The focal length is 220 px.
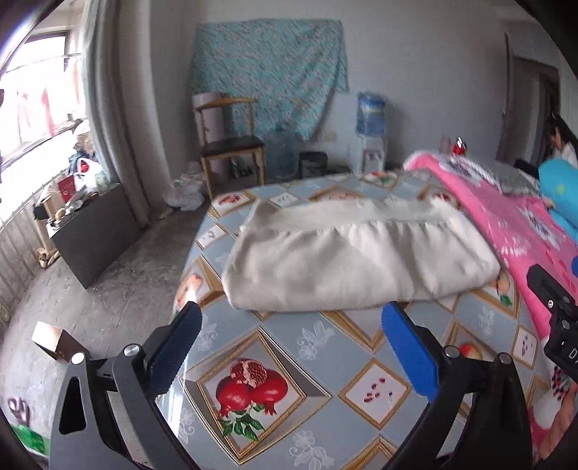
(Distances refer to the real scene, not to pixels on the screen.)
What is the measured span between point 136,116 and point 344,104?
68.56 inches

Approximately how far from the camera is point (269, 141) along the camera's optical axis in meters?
1.721

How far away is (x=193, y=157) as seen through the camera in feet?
5.638

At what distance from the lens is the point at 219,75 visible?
1463mm

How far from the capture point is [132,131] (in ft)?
3.927

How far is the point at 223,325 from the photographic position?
0.293 metres

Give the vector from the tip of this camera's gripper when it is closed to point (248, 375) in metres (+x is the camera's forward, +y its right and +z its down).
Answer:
(0.106, -0.050, 0.127)

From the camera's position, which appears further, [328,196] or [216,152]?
[216,152]

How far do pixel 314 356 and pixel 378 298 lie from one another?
12.1 cm

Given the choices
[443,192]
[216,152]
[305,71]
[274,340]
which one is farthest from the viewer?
[305,71]

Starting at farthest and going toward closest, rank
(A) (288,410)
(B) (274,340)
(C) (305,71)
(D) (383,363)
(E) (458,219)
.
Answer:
(C) (305,71), (E) (458,219), (B) (274,340), (D) (383,363), (A) (288,410)

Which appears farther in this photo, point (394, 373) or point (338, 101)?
point (338, 101)

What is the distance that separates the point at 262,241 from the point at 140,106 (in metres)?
1.561

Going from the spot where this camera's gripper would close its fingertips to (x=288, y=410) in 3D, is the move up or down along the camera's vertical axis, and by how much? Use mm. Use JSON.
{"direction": "down", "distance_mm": 153}

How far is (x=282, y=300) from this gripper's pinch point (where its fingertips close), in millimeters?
174

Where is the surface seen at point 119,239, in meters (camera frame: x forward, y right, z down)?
(1.125, -1.089, -0.026)

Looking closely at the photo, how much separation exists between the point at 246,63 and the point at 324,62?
0.667 metres

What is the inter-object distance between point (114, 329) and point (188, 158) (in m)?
1.446

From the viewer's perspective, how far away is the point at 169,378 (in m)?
0.068

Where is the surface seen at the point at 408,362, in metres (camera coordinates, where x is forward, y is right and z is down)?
(0.075, 0.051, 0.051)

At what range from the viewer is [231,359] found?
0.828 feet

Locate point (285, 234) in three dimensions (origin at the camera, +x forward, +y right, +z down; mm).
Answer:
(414, -8, -18)

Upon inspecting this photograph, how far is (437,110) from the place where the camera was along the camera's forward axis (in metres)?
1.597

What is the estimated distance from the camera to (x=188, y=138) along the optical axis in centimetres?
161.1

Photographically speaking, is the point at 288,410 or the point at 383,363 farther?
the point at 383,363

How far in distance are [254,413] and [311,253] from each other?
0.252m

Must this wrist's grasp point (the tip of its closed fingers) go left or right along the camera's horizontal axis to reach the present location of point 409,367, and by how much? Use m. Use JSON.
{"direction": "right", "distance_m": 0.051}
